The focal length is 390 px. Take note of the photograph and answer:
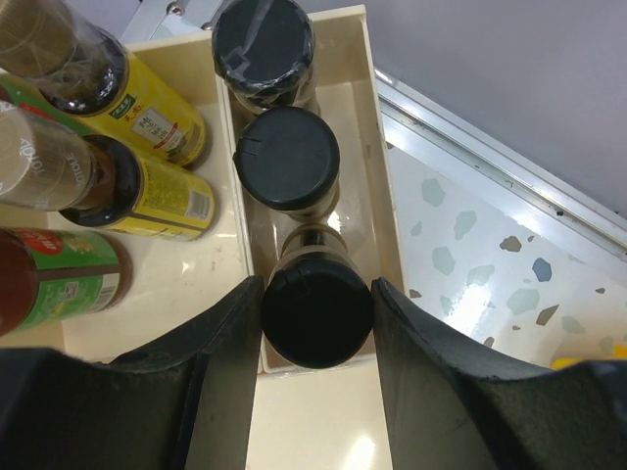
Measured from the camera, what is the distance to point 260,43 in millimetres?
150

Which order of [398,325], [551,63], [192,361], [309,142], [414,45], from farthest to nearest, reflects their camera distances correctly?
[414,45], [551,63], [309,142], [398,325], [192,361]

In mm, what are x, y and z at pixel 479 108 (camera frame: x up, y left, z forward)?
(91, -108, 261)

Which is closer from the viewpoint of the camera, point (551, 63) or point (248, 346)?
point (248, 346)

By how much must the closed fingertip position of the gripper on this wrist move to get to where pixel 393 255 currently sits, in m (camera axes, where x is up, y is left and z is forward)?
(0.011, -0.039, 0.053)

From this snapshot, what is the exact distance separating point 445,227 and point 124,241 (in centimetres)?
21.4

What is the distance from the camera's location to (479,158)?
272mm

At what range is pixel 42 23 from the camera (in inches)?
4.55

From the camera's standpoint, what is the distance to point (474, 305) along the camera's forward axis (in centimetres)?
25.5

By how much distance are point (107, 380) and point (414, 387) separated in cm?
6.3

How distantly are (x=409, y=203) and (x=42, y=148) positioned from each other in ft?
0.669

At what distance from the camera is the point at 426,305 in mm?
256

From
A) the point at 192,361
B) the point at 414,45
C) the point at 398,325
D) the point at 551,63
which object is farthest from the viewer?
the point at 414,45

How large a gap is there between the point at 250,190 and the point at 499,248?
0.181m

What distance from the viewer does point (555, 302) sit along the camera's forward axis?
25.3 cm

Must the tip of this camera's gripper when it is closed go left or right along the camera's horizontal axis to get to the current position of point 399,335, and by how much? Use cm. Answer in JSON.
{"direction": "right", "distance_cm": 2.2}

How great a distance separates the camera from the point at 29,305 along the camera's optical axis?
17.1 centimetres

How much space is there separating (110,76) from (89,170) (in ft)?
0.151

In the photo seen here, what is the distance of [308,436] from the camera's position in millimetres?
252

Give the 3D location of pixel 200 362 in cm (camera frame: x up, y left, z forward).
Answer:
(-2.3, 2.3, 7.3)

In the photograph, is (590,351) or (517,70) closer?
(517,70)

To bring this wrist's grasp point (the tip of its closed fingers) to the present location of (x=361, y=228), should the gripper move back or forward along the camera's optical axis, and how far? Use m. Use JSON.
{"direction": "forward", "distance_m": 0.104}

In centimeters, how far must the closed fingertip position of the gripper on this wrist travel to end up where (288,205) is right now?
3.4

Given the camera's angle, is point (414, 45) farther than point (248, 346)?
Yes

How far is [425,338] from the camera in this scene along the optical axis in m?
0.087

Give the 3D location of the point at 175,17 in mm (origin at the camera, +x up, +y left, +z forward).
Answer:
(162, 105, 275)

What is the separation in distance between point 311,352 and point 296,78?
0.339 feet
